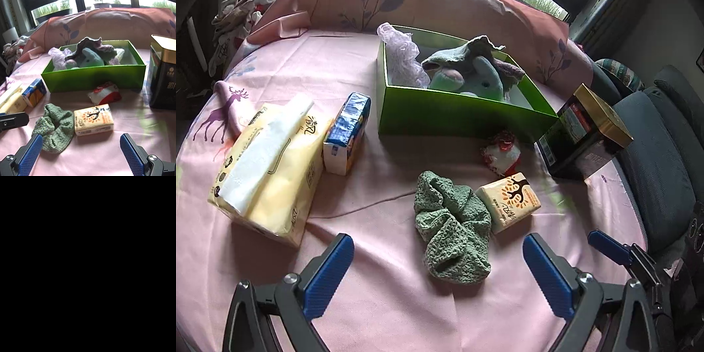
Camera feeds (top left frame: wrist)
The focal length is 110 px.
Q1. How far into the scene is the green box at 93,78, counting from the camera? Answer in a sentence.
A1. The depth at the green box at 93,78 is 27.3 centimeters.

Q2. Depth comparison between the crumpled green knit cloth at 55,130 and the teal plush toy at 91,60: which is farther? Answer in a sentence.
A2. In terms of distance to the camera, between the crumpled green knit cloth at 55,130 and the teal plush toy at 91,60 the larger belongs to the teal plush toy.

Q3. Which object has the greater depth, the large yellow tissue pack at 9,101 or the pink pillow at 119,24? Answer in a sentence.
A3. Seen from the camera, of the large yellow tissue pack at 9,101 and the pink pillow at 119,24 the further one is the pink pillow.

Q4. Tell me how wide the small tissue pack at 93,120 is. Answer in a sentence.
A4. A gripper closing on the small tissue pack at 93,120 needs an opening of about 7.2 centimeters.

